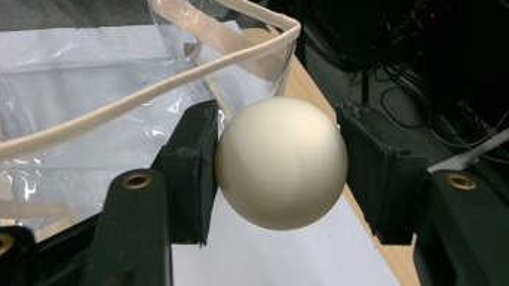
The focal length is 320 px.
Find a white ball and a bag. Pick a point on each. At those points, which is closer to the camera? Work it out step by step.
White ball: at (281, 163), depth ~ 8.3 cm
Bag: at (79, 61), depth ~ 39.7 cm
Comparison: 8.3 < 39.7
Closer to the camera: white ball
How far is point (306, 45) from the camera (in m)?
1.65
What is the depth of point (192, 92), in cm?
42.5
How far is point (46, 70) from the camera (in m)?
0.38
